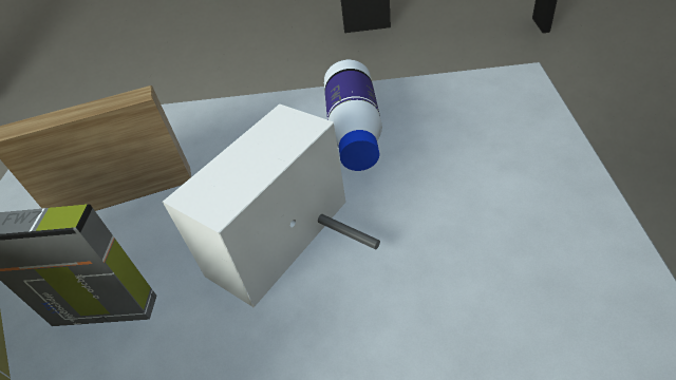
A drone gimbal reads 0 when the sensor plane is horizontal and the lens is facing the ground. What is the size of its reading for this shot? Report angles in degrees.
around 45°

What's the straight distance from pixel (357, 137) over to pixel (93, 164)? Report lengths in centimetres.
around 19.7 centimeters

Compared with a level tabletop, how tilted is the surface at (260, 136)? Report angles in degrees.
around 0°

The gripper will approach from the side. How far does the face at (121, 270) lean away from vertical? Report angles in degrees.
around 0°

